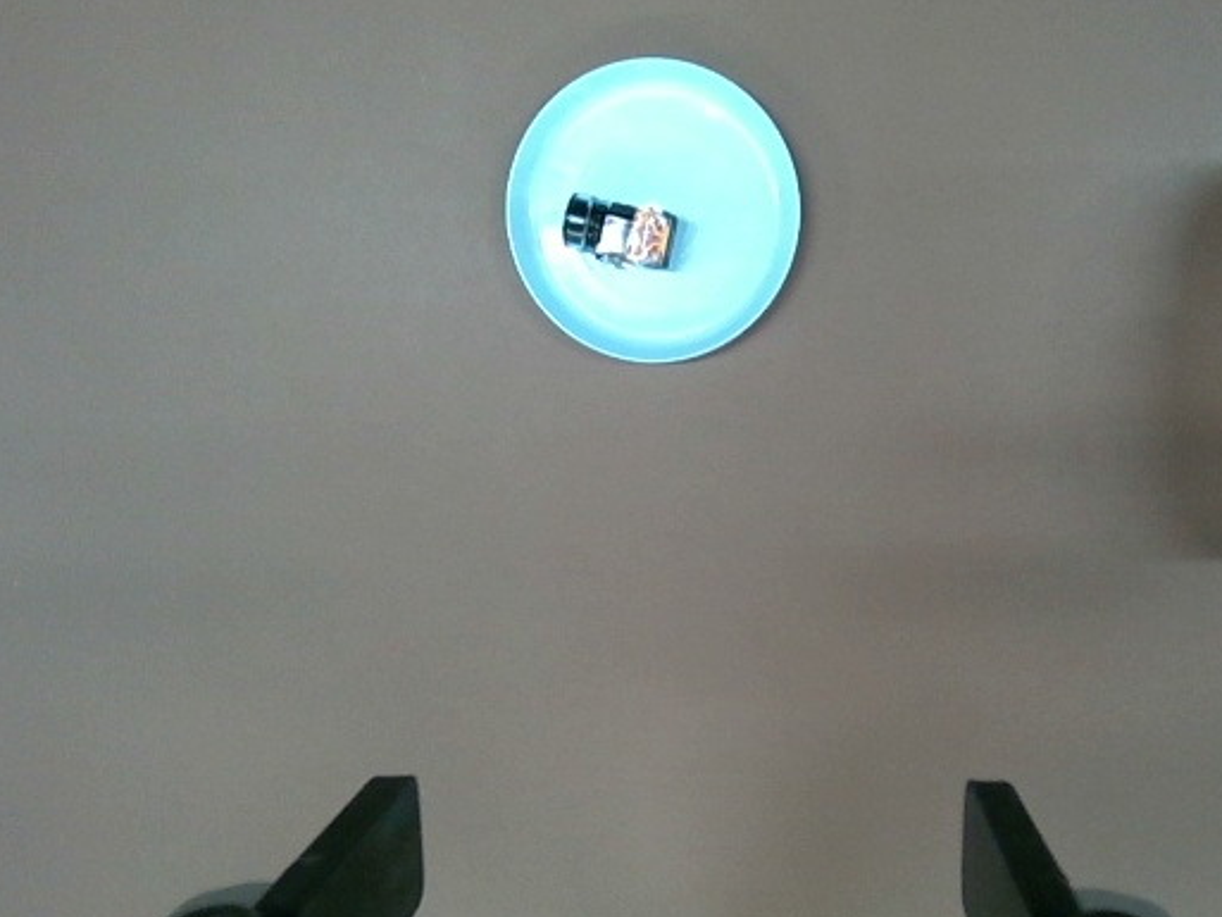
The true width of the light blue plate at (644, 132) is 18 cm.
